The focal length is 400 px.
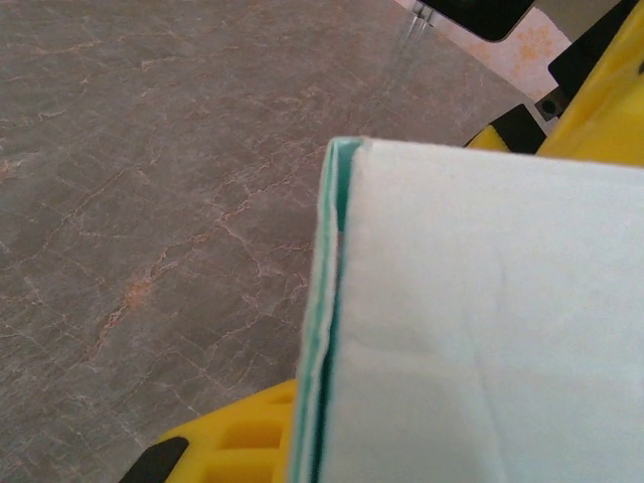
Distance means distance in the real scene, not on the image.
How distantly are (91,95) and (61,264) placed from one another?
0.463ft

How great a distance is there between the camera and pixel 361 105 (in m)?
0.374

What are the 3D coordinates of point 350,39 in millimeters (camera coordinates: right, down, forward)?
(40, -243, 472)

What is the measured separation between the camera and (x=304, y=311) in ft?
0.688

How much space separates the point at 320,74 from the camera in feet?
1.272

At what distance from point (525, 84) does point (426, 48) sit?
0.198 meters

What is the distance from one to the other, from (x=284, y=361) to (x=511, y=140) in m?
0.136

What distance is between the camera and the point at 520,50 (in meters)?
0.611

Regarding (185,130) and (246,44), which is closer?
(185,130)

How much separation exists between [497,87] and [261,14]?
0.319m

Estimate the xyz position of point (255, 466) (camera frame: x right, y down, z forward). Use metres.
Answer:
(-0.010, 0.035, 0.061)

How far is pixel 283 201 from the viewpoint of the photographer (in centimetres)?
25.8

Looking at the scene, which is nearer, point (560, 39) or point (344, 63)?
point (344, 63)

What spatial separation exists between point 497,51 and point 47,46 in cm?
62.6

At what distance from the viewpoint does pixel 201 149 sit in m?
0.266

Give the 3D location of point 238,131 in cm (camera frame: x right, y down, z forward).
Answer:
(-5.7, -8.2, 29.1)

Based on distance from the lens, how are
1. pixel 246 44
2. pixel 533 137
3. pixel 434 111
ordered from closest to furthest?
pixel 533 137 → pixel 246 44 → pixel 434 111

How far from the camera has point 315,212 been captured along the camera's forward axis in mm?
260

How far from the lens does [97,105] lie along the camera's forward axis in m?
0.261

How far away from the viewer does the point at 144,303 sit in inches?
7.29

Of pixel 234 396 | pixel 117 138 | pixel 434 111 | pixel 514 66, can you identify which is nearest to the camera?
pixel 234 396

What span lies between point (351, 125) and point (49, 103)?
22.2 centimetres

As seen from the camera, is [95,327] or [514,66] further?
[514,66]
